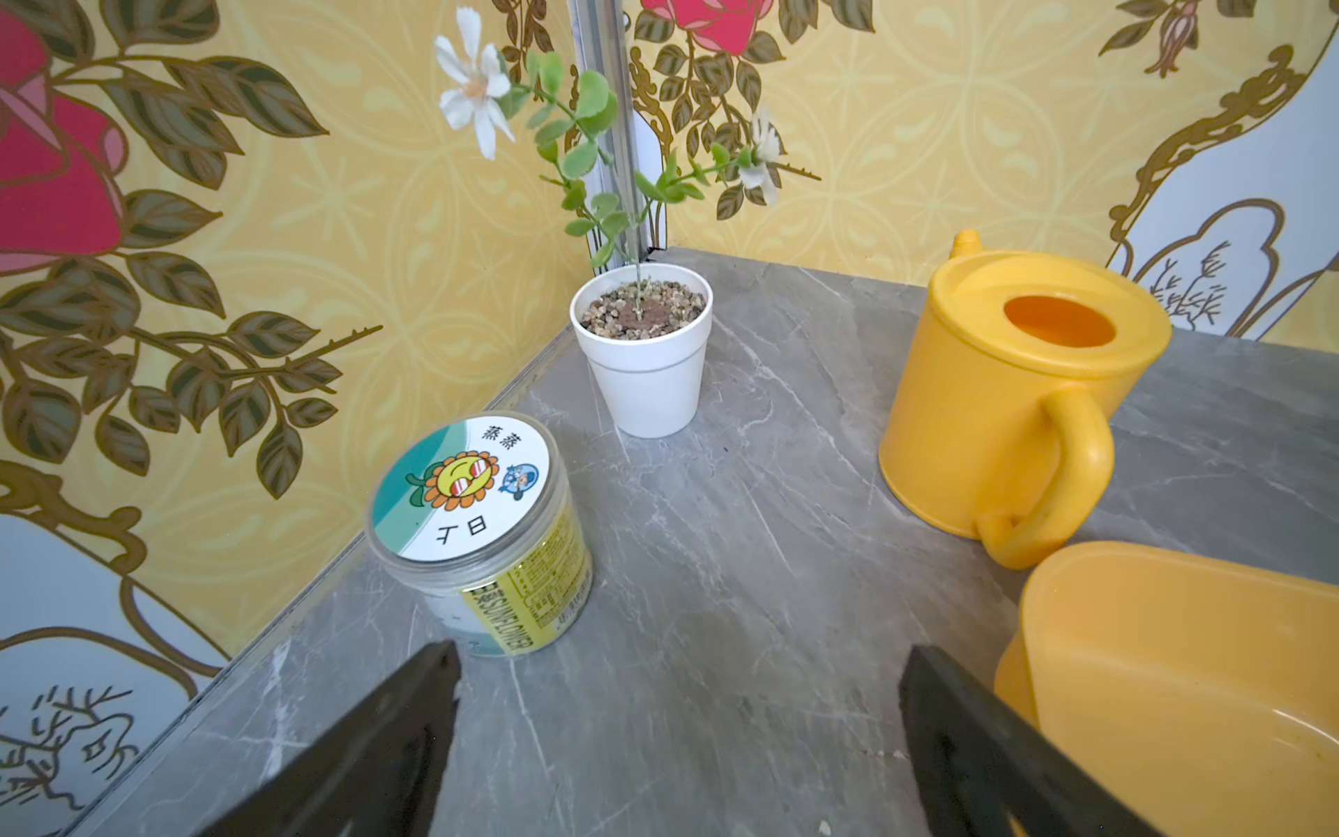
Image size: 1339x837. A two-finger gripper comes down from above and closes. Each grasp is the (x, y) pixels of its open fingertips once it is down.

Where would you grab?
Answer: [[386, 584], [570, 470]]

